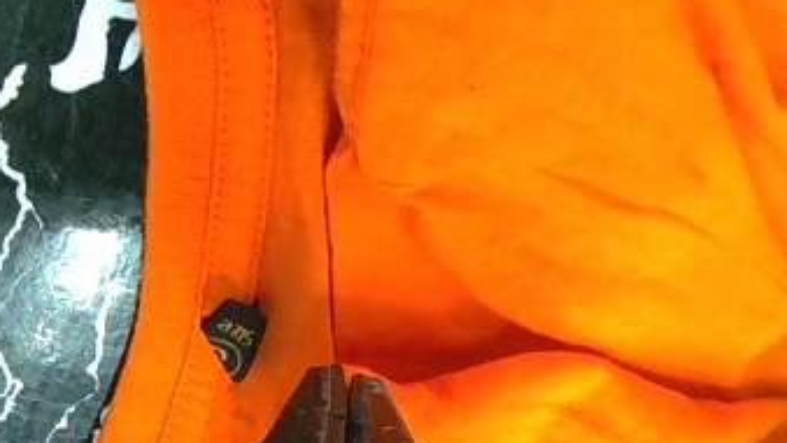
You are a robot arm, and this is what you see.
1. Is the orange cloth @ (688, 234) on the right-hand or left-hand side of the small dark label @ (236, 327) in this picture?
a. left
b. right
b
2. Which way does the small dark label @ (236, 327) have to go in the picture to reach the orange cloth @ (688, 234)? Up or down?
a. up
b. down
a
